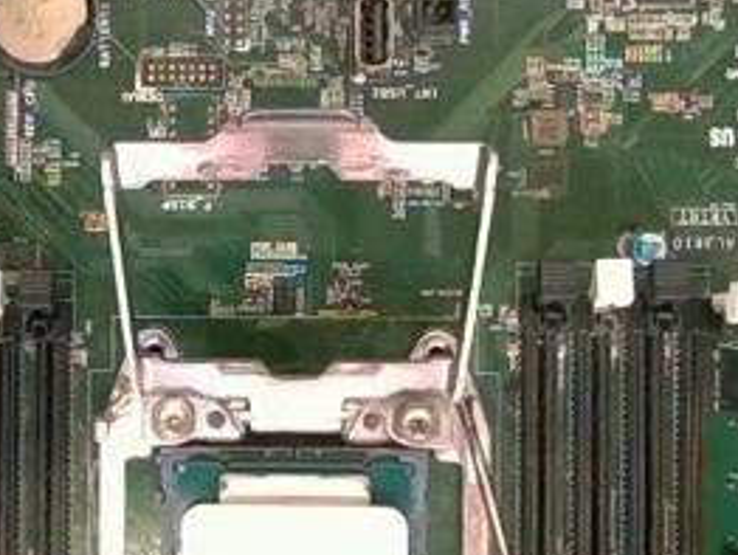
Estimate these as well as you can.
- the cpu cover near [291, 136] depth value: 21.8 cm
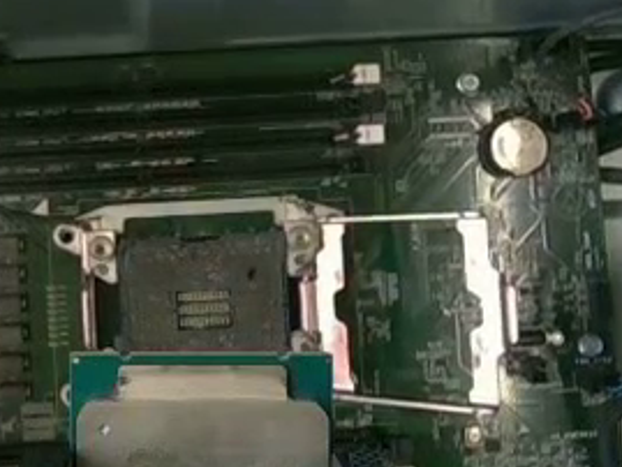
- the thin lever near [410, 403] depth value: 33.6 cm
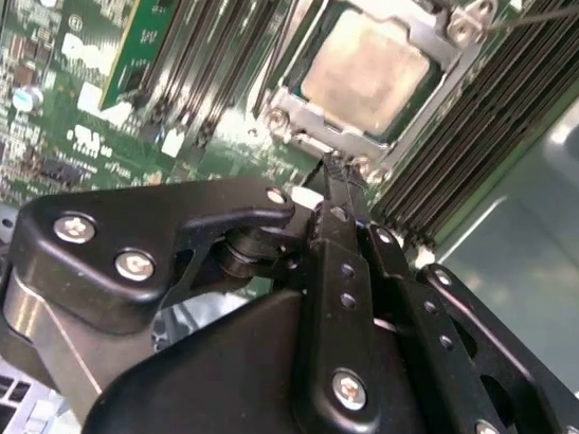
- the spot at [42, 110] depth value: 18.7 cm
